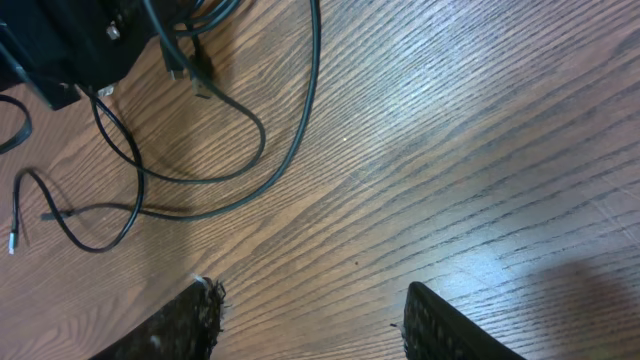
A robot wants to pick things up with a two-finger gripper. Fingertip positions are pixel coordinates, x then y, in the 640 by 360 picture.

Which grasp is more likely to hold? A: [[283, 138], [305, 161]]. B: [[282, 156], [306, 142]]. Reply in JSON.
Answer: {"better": "A", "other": "slips"}

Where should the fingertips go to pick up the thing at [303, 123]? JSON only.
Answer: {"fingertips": [[248, 156], [293, 207]]}

